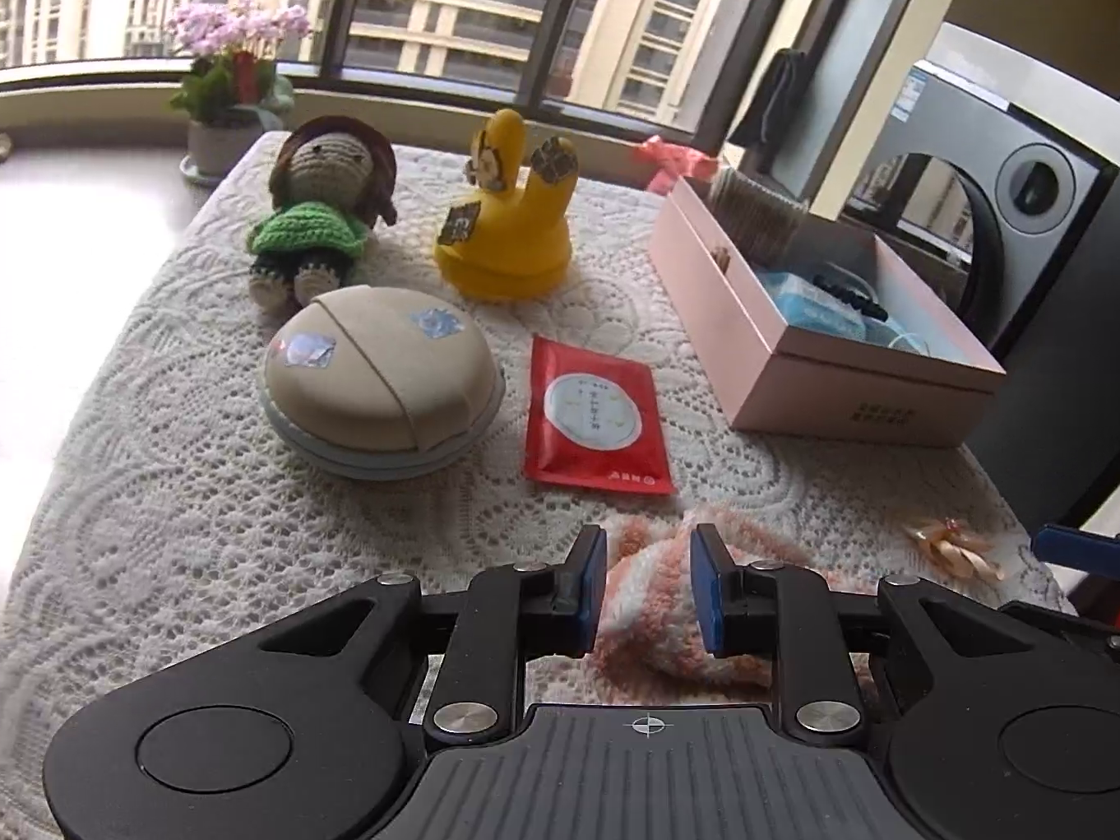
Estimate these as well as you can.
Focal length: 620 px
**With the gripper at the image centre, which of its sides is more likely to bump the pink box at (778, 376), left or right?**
right

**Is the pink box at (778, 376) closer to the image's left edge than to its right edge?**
no

